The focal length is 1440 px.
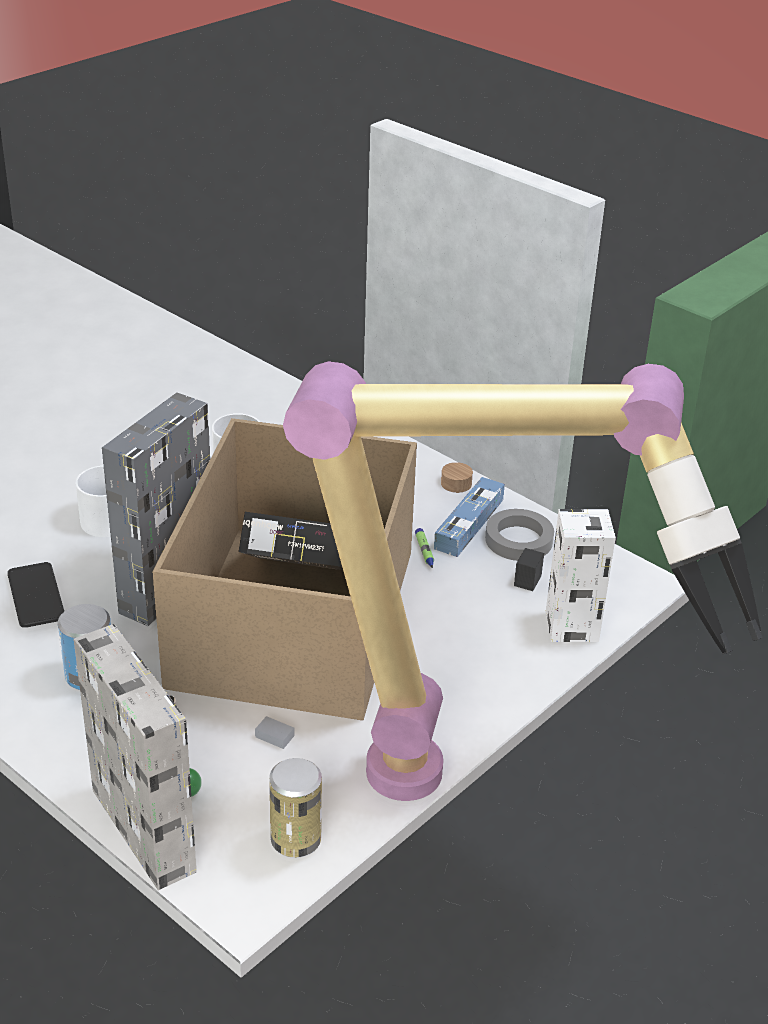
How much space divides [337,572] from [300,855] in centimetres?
59.0

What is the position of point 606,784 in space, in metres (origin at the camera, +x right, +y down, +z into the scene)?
(0.495, 0.606, 3.202)

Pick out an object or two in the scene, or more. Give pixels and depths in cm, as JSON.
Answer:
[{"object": "marker", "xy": [424, 547], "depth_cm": 237.1}, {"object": "cylinder", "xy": [456, 477], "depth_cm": 251.4}]

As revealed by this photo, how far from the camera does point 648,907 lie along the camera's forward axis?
293.2 centimetres

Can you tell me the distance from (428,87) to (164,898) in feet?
18.069

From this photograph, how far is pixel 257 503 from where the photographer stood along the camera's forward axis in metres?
2.370

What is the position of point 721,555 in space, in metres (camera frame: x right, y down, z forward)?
(0.410, 0.053, 1.749)

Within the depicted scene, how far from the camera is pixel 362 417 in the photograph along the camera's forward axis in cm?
164.2

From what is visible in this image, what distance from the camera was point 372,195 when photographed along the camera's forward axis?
369.1cm

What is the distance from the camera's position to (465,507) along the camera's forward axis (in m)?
2.428

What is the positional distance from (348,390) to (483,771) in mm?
658

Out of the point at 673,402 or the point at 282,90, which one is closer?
the point at 673,402

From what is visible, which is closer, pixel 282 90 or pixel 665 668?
pixel 665 668

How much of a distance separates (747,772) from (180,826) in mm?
1836

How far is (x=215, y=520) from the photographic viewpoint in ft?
7.368

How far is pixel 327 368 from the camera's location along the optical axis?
5.448ft

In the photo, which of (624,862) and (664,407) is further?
(624,862)

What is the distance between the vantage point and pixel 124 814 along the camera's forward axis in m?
1.831
